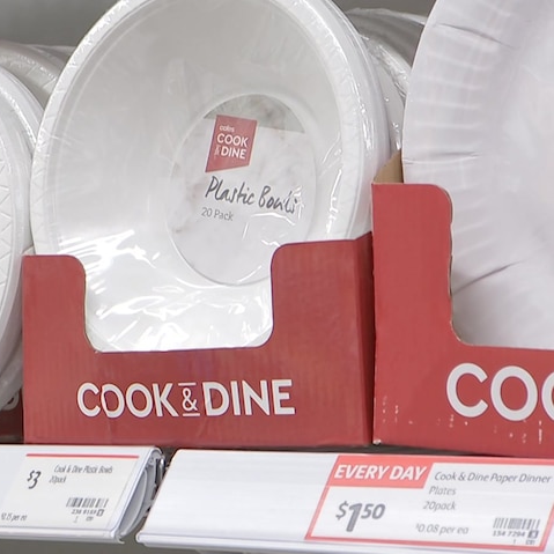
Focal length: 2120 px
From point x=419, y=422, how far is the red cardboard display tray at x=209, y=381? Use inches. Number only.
3.9
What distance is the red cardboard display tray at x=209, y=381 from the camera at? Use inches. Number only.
36.8
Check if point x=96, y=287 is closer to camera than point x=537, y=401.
nope
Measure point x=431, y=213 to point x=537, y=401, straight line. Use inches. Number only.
3.5
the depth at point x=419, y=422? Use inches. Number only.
34.8
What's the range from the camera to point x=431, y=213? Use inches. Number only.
35.0
